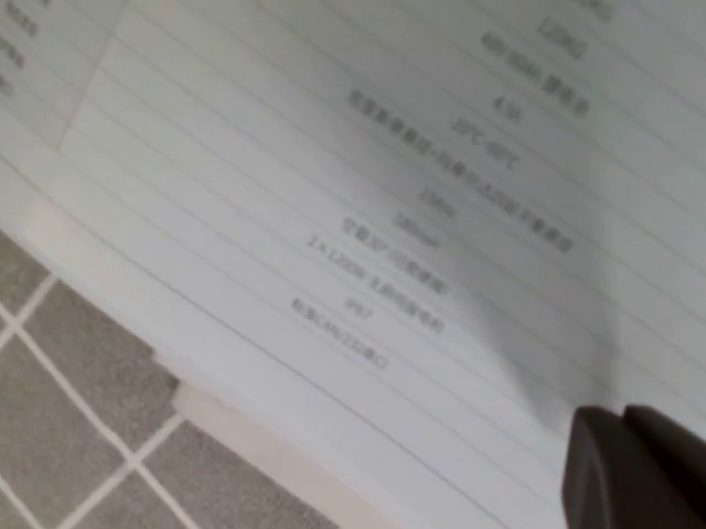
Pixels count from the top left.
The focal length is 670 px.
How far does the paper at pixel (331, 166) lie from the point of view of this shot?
5.0 in.

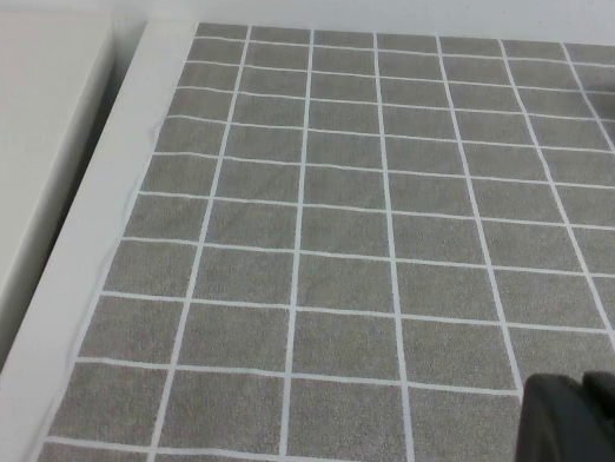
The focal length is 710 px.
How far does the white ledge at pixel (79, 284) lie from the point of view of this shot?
13.2 in.

